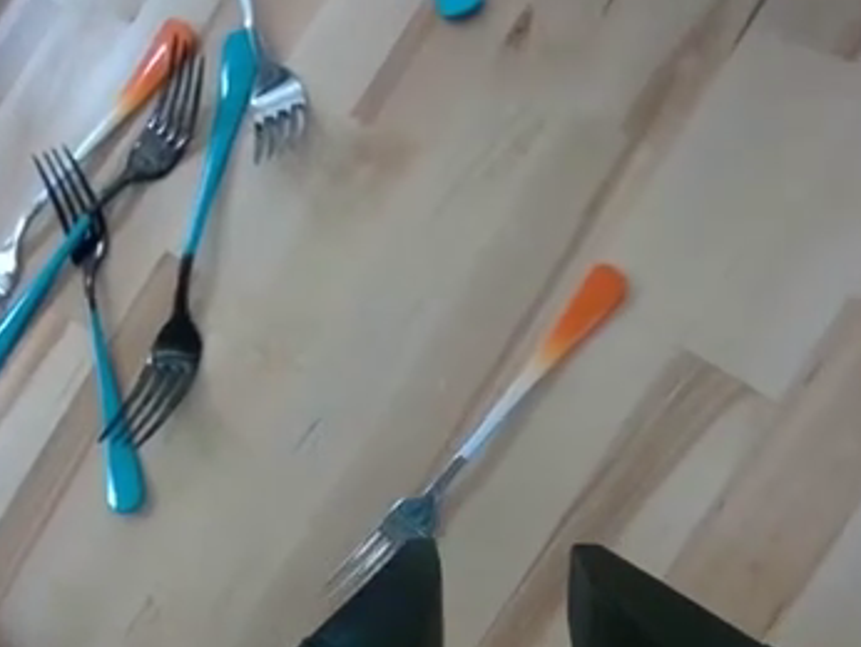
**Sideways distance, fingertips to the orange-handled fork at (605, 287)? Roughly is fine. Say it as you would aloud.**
Right by six centimetres

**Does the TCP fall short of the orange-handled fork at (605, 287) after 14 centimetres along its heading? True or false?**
True

